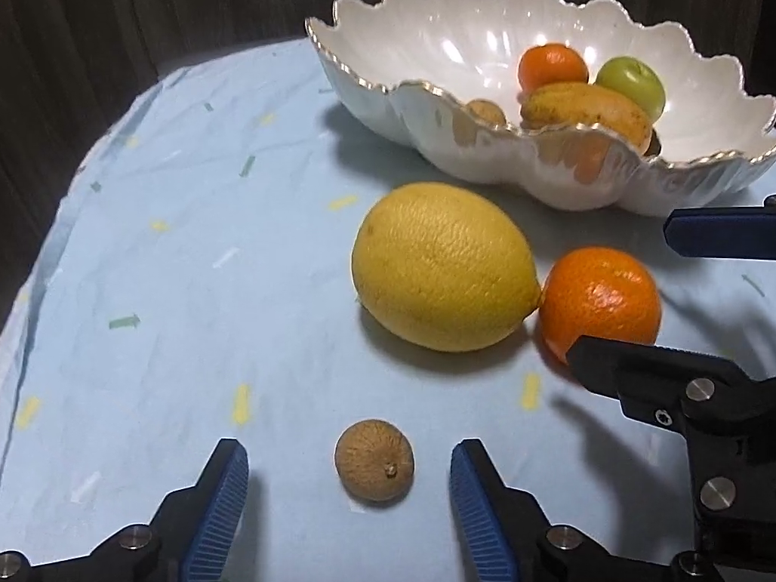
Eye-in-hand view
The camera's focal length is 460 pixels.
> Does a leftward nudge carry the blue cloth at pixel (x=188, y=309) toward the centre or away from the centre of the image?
away from the centre
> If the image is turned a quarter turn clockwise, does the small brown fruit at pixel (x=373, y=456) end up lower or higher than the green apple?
higher
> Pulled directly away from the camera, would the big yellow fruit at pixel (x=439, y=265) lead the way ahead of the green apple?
no
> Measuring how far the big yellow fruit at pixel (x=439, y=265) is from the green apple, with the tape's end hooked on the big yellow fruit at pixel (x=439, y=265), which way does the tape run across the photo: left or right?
right
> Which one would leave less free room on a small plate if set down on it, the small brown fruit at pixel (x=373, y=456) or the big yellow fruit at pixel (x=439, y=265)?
the big yellow fruit
